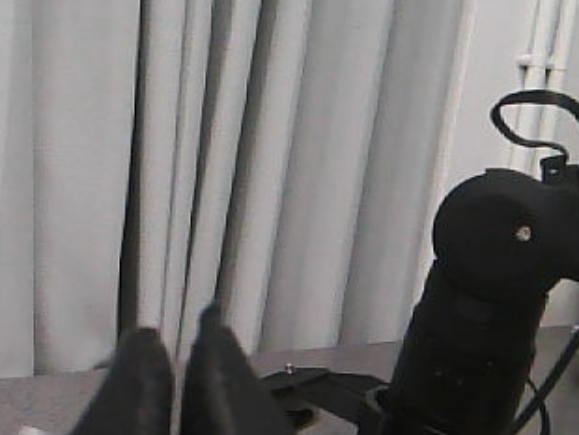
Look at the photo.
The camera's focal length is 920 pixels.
- camera-nearest of point (154,391) and point (202,101): Point (154,391)
- camera-nearest of point (428,19) and point (103,120): Point (103,120)
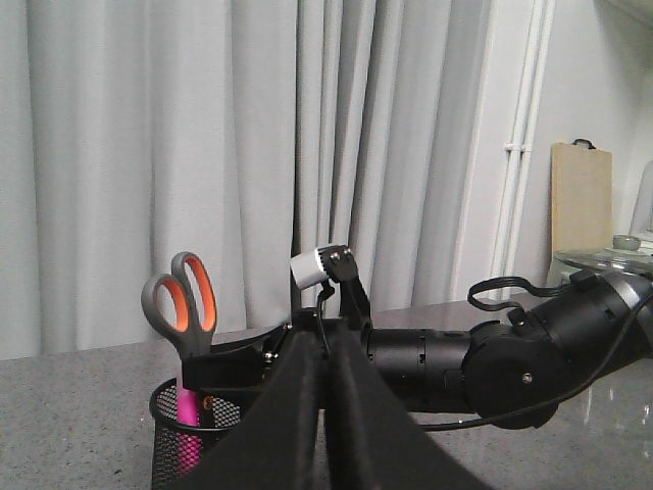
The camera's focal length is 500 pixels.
- camera-nearest of point (597,138) and point (274,403): Point (274,403)
- camera-nearest of point (177,213) and point (408,224): Point (177,213)
